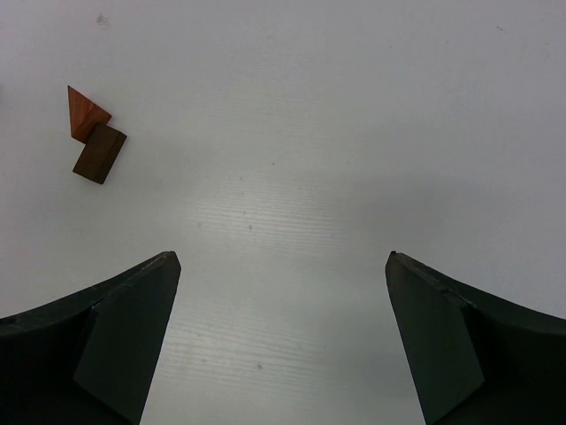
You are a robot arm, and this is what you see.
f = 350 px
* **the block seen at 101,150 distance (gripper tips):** 295mm
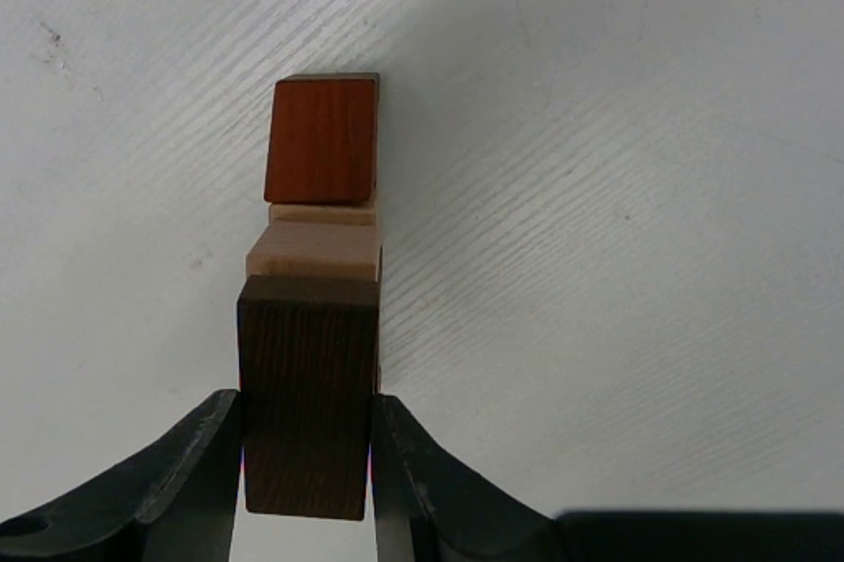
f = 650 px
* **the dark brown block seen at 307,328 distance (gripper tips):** 22mm
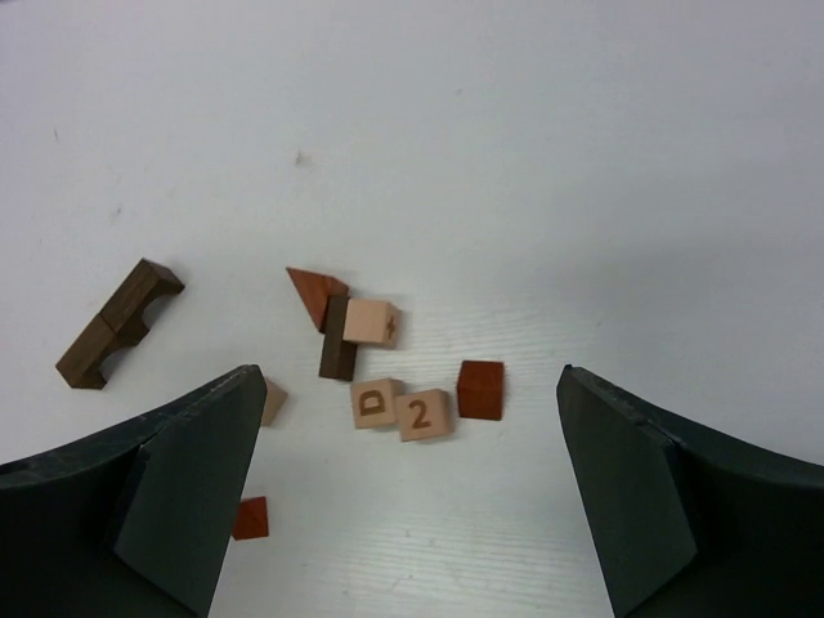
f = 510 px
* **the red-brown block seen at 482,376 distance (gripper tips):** 198mm
